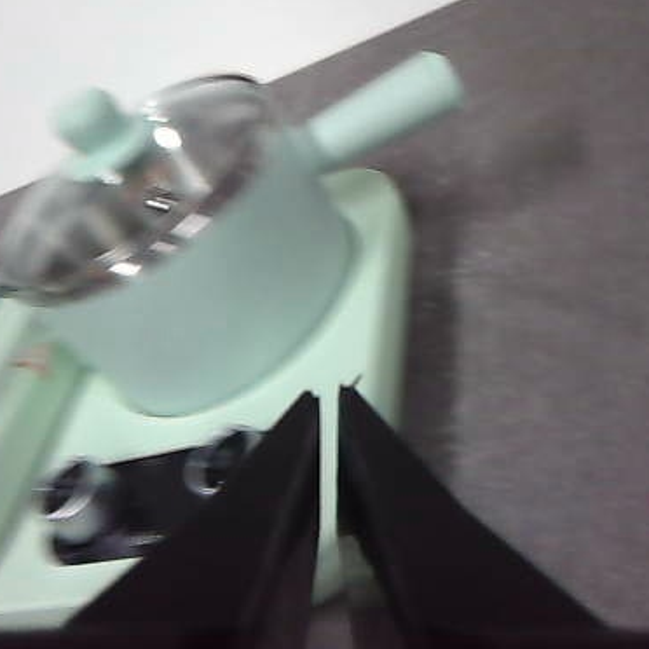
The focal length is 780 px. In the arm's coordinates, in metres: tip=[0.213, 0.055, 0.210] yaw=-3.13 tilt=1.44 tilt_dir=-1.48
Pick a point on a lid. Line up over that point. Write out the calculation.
Lid: pixel (154, 170)
Where the gripper would land: below the picture
Gap right in the picture ≈ -0.100 m
Gap up in the picture ≈ 0.226 m
Picture right, in the arm's axes = (cos(yaw), sin(yaw)) = (cos(-3.13), sin(-3.13)) = (-1.000, -0.012)
Picture up, in the arm's axes = (-sin(yaw), cos(yaw)) = (0.012, -1.000)
Move = gap right × picture right + gap up × picture up = -0.100 × (-1.000, -0.012) + 0.226 × (0.012, -1.000) = (0.103, -0.225) m
Target = tip + move = (0.213, 0.055) + (0.103, -0.225) = (0.316, -0.170) m
Distance to move = √(0.103² + (-0.225)²) = 0.247 m
Lined up before the move (within 0.02 m)? 0.247 ≥ 0.02, so no
